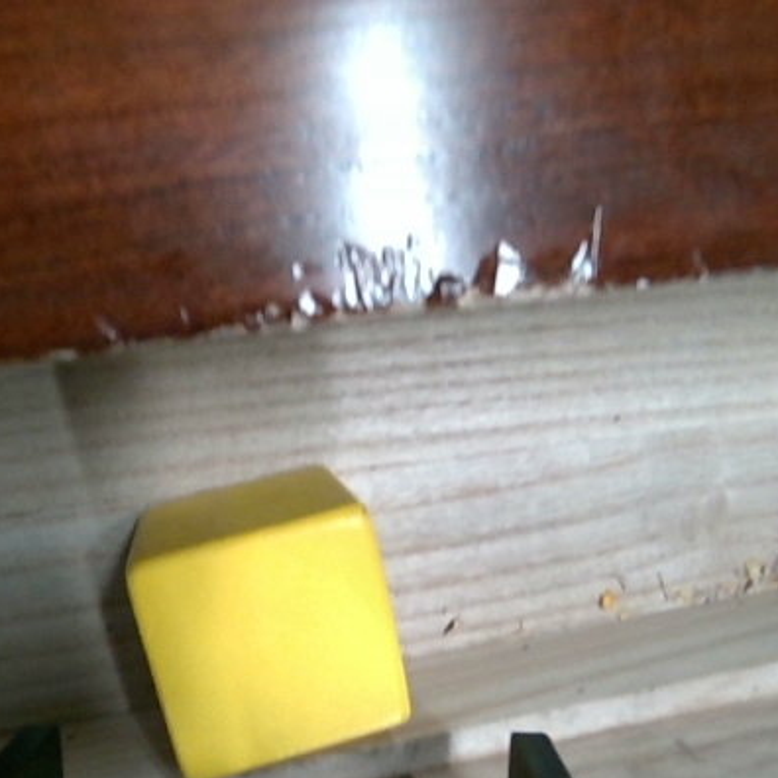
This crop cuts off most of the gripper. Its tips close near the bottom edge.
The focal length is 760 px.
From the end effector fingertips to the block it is 4.3 cm.
